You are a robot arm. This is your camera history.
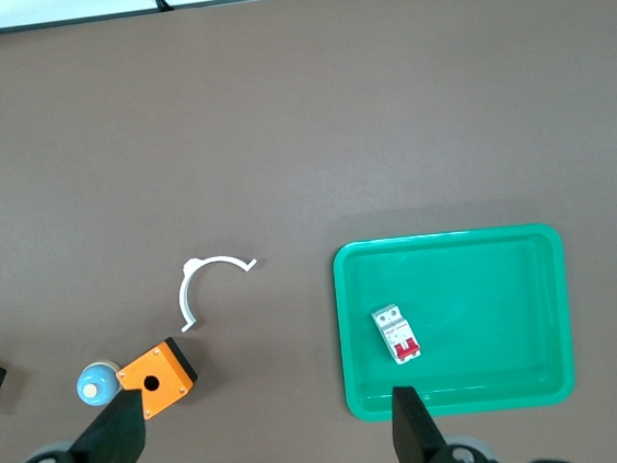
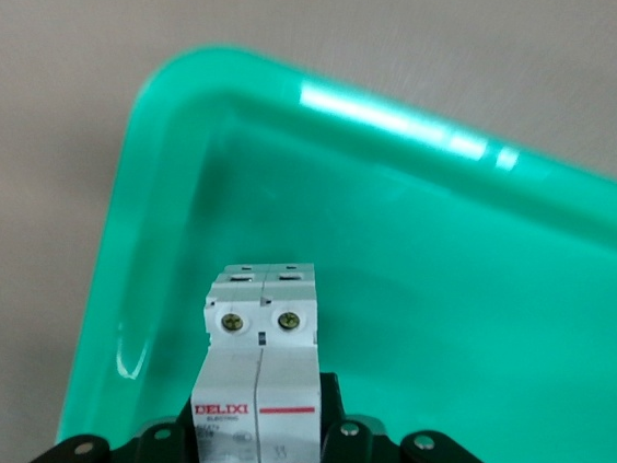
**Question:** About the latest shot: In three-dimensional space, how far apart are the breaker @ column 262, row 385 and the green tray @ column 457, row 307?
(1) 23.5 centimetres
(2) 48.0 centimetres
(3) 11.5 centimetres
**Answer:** (3) 11.5 centimetres

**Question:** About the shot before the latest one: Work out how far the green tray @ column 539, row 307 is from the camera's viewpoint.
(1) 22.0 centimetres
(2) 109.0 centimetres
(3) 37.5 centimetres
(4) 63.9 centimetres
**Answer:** (4) 63.9 centimetres

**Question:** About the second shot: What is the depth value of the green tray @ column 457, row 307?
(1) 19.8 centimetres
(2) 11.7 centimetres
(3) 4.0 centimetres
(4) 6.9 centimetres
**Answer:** (1) 19.8 centimetres

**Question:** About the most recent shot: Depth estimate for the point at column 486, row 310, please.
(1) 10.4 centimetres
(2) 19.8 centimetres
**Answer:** (2) 19.8 centimetres

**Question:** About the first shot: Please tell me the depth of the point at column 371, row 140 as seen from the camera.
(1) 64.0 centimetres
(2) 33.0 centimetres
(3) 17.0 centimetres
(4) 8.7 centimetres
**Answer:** (1) 64.0 centimetres

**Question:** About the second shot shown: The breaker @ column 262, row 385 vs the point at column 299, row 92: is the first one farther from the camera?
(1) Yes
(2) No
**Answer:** (2) No

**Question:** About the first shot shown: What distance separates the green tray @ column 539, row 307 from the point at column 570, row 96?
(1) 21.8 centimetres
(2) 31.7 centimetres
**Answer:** (2) 31.7 centimetres

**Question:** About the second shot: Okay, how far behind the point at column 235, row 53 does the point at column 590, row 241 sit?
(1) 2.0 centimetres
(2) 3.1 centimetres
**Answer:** (2) 3.1 centimetres

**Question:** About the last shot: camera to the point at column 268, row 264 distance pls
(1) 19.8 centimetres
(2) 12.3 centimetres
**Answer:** (1) 19.8 centimetres

